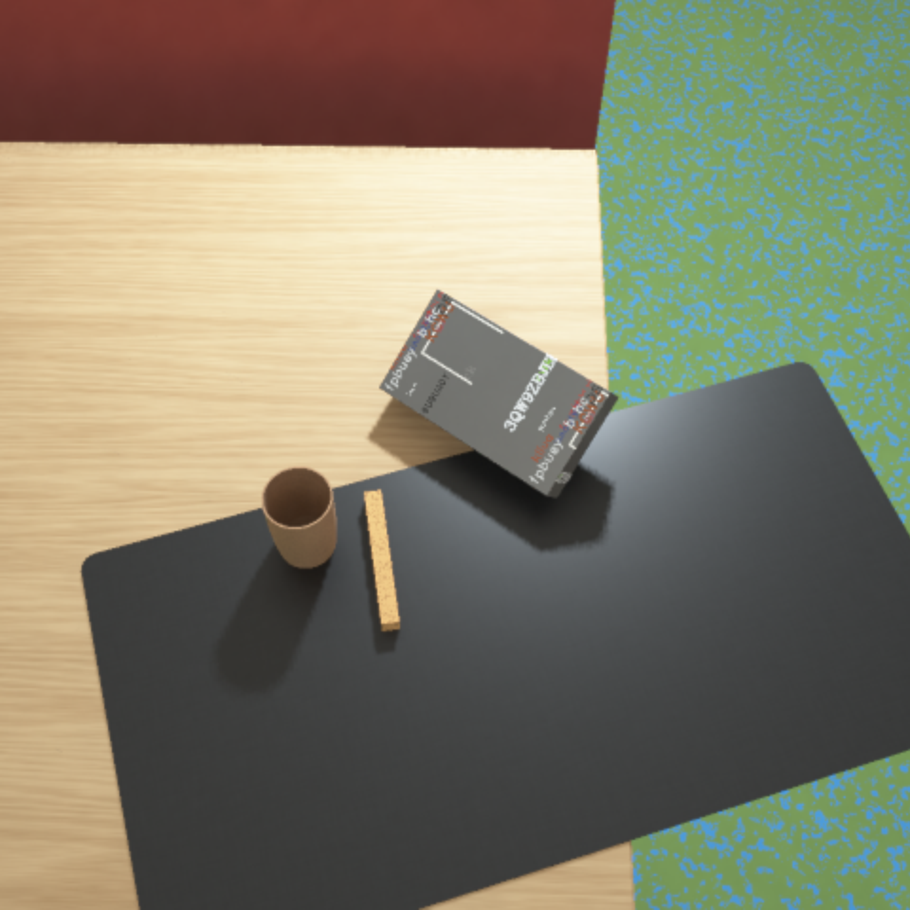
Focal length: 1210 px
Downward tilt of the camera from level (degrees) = 59°
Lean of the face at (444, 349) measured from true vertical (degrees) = 58°
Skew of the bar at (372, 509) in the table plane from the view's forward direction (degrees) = 9°
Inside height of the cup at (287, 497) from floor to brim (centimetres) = 7 centimetres
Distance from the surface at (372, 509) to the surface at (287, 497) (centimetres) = 6 centimetres
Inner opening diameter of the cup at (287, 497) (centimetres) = 5 centimetres
